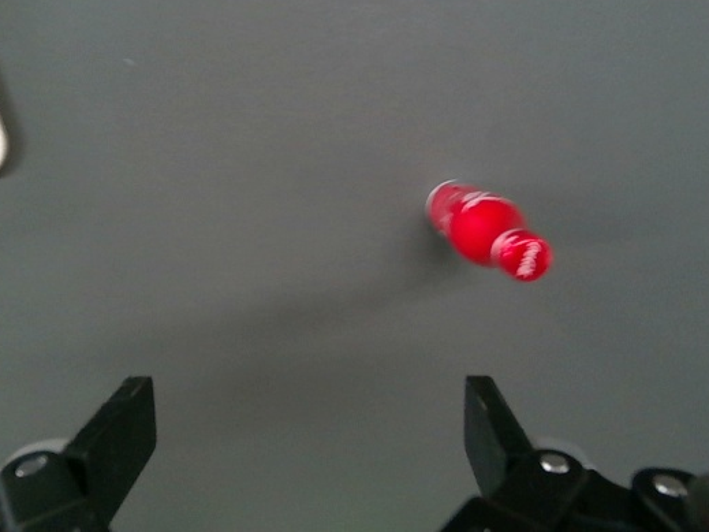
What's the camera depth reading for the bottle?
344 mm.

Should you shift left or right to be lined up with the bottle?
Right.

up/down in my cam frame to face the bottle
Up.

